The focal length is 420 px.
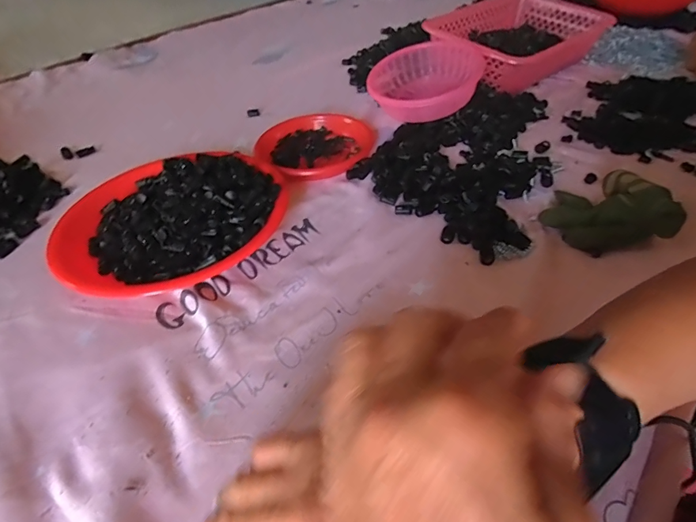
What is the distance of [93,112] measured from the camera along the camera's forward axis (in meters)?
0.717

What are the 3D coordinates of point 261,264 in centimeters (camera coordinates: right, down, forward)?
(-9.2, 0.4, 44.6)

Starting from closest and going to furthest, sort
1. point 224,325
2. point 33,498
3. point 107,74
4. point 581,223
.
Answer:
1. point 33,498
2. point 224,325
3. point 581,223
4. point 107,74

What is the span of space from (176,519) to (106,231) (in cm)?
31.7

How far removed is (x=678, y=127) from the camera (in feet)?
1.913

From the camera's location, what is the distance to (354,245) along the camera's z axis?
0.449m

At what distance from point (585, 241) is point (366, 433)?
1.281 feet

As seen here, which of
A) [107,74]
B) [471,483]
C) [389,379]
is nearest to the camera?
[471,483]

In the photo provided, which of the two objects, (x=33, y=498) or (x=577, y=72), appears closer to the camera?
(x=33, y=498)

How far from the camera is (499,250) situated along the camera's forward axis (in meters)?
0.435

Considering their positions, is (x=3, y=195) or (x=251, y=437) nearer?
(x=251, y=437)

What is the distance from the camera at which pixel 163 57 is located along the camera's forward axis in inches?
33.93

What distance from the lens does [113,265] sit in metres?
0.437

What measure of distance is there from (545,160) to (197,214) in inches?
17.08

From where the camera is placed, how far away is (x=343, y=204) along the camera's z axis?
50.6 cm

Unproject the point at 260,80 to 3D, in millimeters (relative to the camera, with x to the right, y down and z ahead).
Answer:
(-161, -330, 767)

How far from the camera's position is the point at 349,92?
0.732m

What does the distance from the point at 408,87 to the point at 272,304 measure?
45.7cm

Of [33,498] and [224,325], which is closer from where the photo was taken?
[33,498]

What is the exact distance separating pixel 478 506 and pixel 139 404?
11.94 inches

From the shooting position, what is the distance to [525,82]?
0.648 metres

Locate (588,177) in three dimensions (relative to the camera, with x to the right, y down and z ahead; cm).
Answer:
(29.3, -10.1, 50.9)

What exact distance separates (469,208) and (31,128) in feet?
2.361
